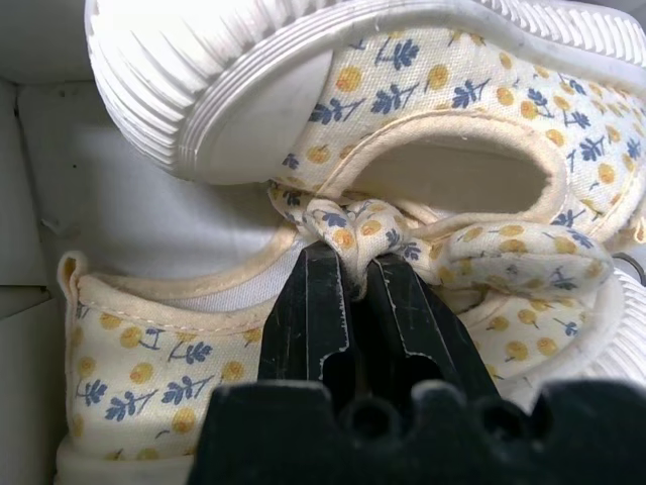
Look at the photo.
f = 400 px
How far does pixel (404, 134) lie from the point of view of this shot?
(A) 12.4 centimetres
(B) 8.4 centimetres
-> (B) 8.4 centimetres
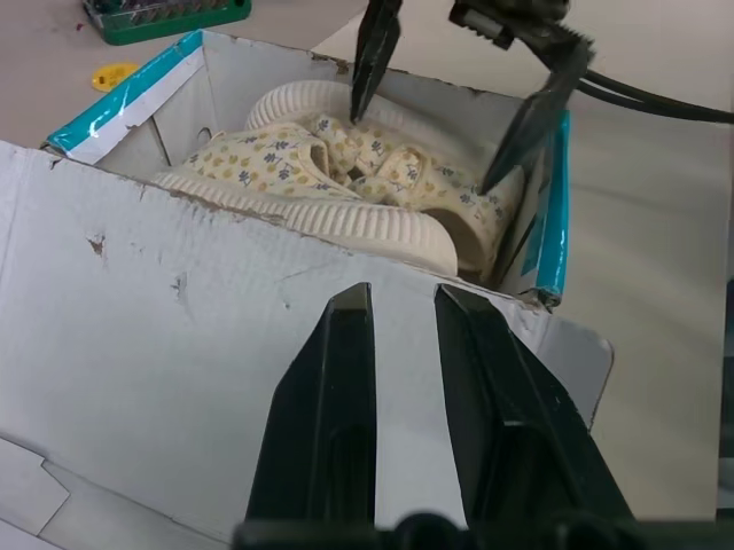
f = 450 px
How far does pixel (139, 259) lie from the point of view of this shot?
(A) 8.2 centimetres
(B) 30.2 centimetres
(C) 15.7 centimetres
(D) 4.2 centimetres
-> (C) 15.7 centimetres
